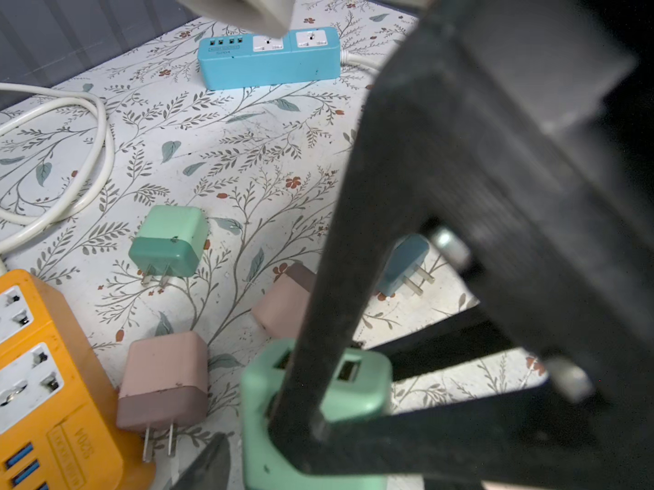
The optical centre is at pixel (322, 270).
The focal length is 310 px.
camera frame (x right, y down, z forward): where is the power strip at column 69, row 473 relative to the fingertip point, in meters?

(-0.121, 0.038, 0.050)

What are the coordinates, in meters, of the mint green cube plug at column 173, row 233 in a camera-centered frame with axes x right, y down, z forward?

(-0.107, -0.027, 0.221)

